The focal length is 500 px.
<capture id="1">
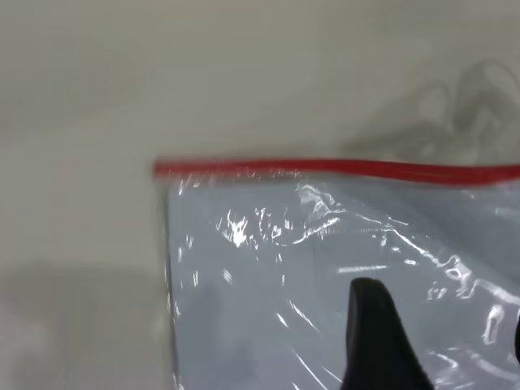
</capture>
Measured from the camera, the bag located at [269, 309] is 15 in away.
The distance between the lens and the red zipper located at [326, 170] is 16 in.
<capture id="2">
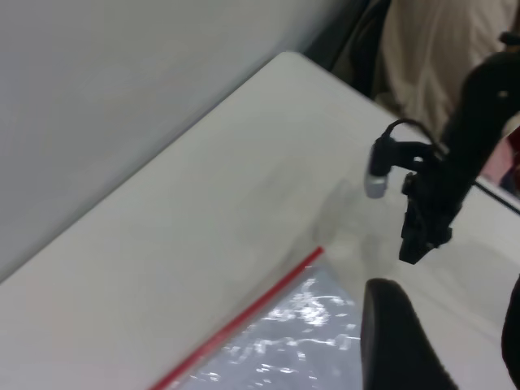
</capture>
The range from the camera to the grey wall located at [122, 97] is 21 in.
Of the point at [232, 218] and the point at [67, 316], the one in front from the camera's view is the point at [67, 316].
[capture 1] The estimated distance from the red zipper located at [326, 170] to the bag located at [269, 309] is 5 in.
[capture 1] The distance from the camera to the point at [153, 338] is 14 in.
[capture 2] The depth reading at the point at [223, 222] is 25 in.
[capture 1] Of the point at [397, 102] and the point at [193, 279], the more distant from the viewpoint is the point at [397, 102].
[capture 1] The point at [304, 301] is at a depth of 15 in.
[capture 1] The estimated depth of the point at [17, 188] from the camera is 13 in.
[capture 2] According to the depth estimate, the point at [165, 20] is 20 in from the camera.
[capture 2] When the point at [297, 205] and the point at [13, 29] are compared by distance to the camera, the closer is the point at [13, 29].
